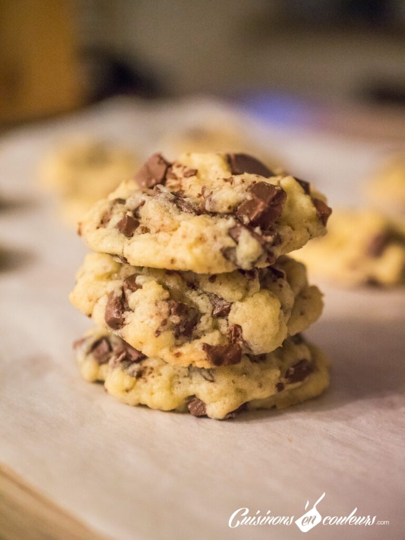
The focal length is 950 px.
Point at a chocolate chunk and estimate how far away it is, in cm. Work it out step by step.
Location: (262, 205)
Edge pixels: (244, 223), (281, 187)
Apparent span = √((281 − 244)² + (223 − 187)²) = 52 px
Actual span ≈ 1.4 cm
Depth = focal length × actual span ÷ apparent span = 950 × 1.4 ÷ 52 = 25.6 cm
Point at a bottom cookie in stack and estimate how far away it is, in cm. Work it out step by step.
Location: (204, 384)
Edge pixels: (81, 372), (327, 384)
Apparent span = √((327 − 81)² + (384 − 372)²) = 246 px
Actual span ≈ 7.0 cm
Depth = focal length × actual span ÷ apparent span = 950 × 7.0 ÷ 246 = 27.0 cm
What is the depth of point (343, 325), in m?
0.342
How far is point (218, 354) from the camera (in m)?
0.256
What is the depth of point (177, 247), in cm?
24.7
